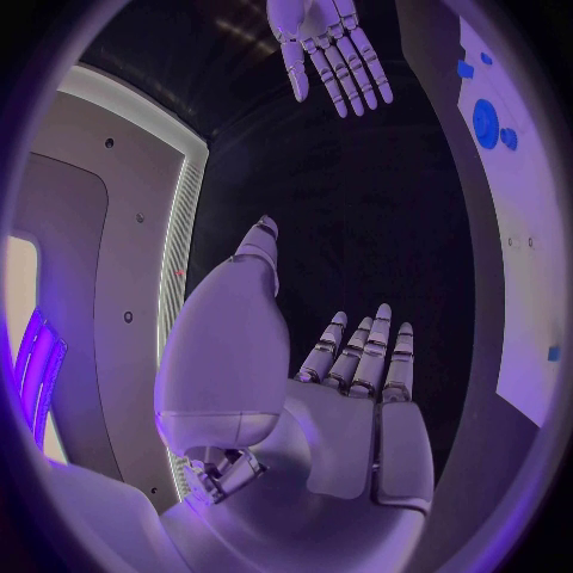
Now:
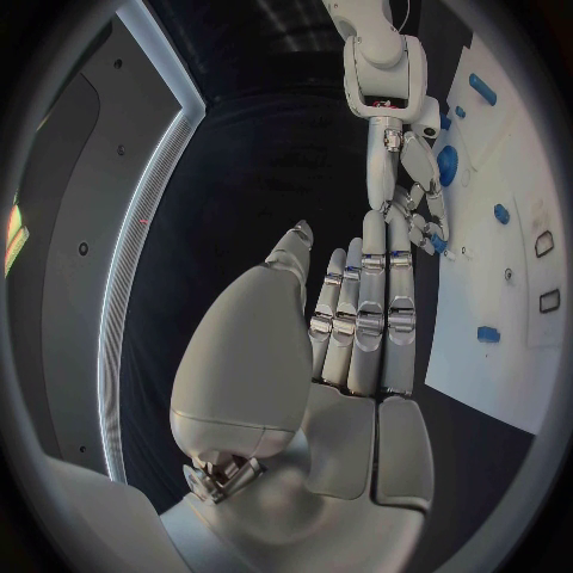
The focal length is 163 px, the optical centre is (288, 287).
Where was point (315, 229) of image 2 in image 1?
[347, 232]
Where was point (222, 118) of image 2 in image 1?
[226, 149]
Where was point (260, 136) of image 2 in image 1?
[267, 153]
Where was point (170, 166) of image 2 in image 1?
[190, 213]
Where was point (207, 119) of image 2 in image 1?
[212, 156]
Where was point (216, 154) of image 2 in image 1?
[230, 187]
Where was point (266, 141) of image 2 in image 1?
[275, 155]
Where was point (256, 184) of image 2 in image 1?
[276, 204]
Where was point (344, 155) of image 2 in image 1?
[357, 139]
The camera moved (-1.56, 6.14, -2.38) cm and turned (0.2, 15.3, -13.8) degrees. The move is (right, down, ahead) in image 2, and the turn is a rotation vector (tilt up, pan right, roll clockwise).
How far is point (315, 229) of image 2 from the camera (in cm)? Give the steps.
Same point in image 1: (347, 232)
Lens distortion: too large to triangulate
Depth by eye ≈ 62.0 cm
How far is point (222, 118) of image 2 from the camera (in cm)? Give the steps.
Same point in image 1: (226, 149)
Lens distortion: too large to triangulate
Depth by eye ≈ 92.5 cm
